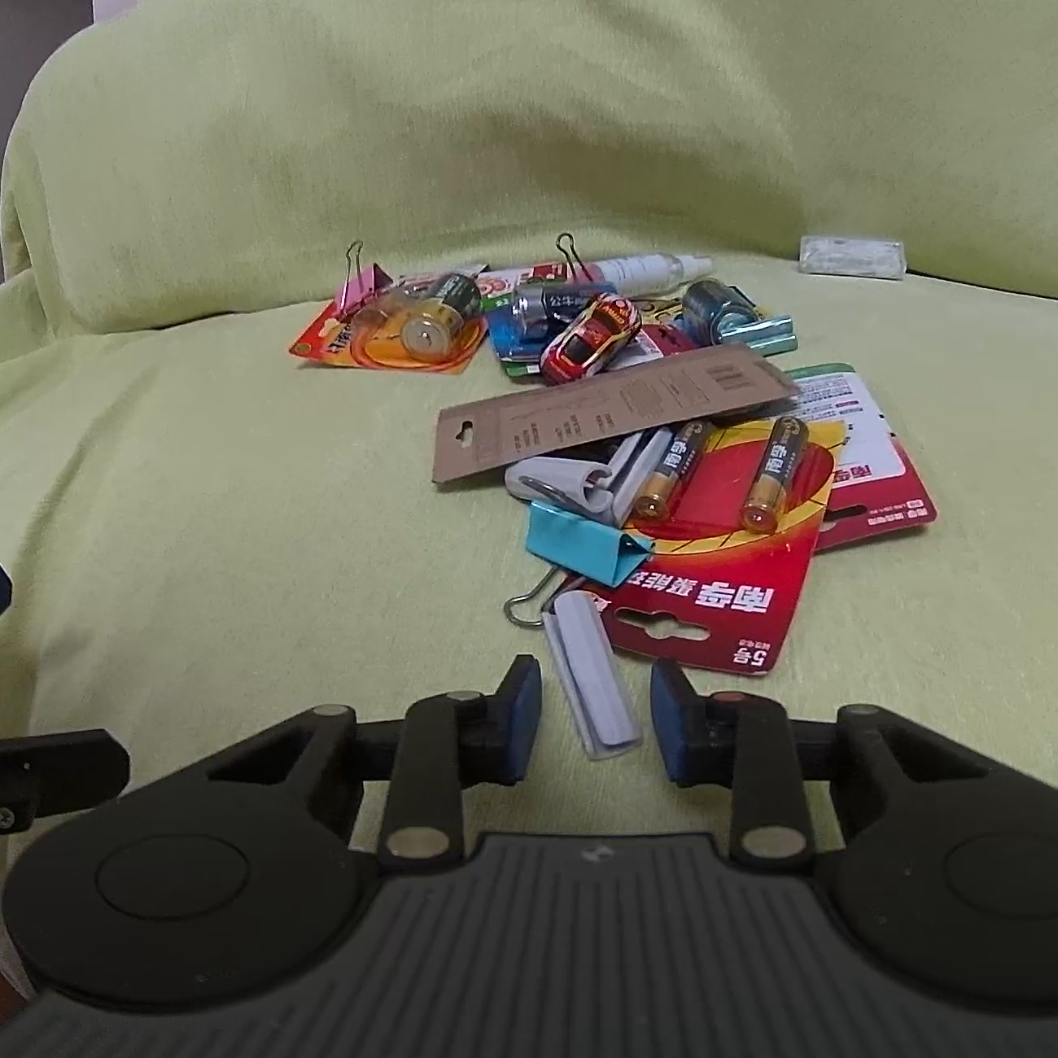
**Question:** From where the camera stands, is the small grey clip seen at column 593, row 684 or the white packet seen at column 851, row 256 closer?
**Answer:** The small grey clip is the nearer one.

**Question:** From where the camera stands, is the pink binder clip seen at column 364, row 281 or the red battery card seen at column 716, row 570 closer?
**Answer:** The red battery card is the nearer one.

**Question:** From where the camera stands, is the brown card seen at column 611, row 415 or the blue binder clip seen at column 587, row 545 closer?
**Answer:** The blue binder clip is the nearer one.

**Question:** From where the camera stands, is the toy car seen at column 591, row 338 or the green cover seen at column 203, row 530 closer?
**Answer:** The green cover is the nearer one.

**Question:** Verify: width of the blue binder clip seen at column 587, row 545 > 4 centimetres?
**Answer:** nope

